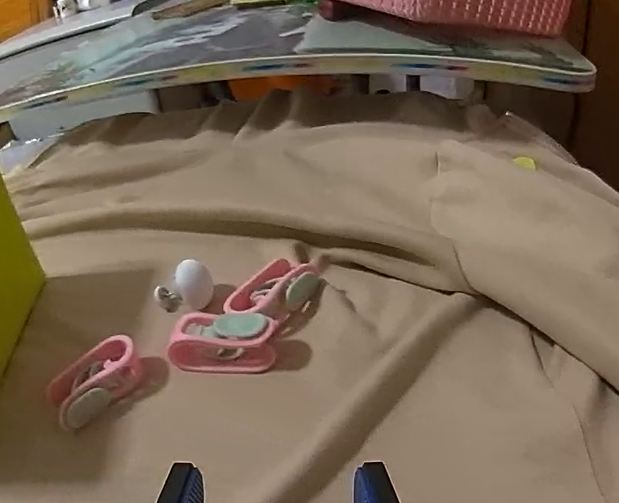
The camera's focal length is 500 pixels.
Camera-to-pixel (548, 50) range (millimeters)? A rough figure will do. 380
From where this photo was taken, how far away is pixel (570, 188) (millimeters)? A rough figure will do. 282
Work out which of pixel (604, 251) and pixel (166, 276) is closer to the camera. pixel (604, 251)
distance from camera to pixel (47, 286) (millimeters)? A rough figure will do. 284
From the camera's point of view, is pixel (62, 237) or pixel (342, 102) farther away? pixel (342, 102)
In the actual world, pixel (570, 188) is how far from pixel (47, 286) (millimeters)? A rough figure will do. 334
